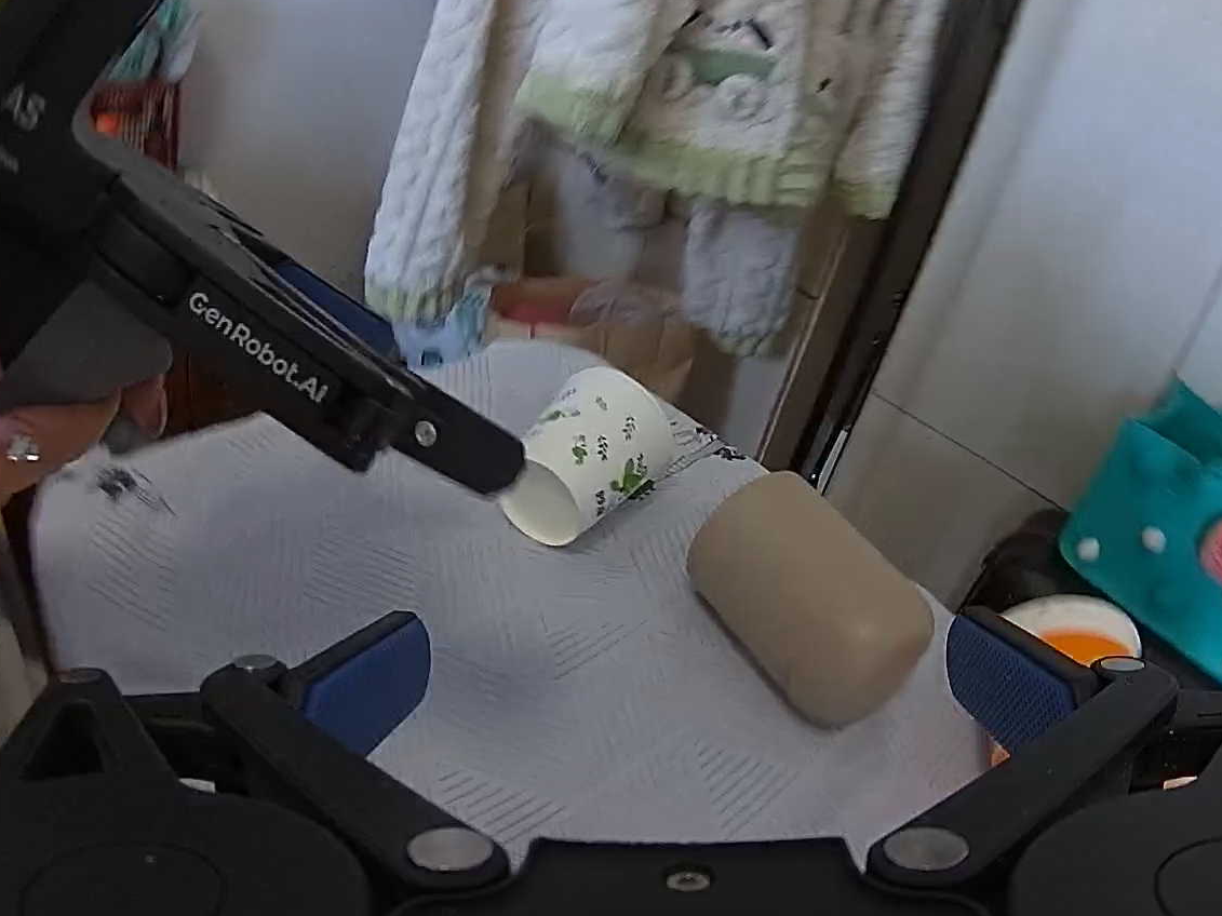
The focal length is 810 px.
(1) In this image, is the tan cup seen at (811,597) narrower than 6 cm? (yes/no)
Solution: No
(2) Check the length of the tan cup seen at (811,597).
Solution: It's about 11.9 cm long.
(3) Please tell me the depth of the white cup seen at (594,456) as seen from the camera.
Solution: 39.6 cm.
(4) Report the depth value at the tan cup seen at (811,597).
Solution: The depth is 34.2 cm.
